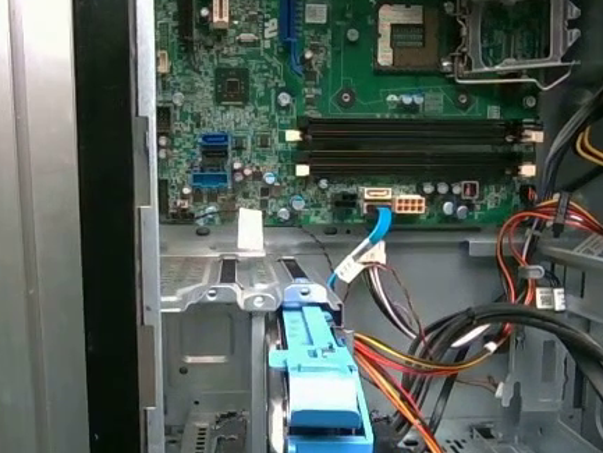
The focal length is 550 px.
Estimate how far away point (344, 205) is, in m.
0.349
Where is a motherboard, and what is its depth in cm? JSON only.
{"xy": [358, 50], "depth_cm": 35.0}
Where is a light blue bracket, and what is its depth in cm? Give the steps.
Pixel: (330, 428)
Opposite edges: (288, 427), (369, 419)
Size in pixels = √((369 − 288)² + (427 − 419)²) = 81 px
Real size ≈ 2.0 cm
Depth = focal length × real size / size in pixels = 550 × 2.0 / 81 = 13.6 cm
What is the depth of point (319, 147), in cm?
35.0
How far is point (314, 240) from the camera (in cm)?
37.3
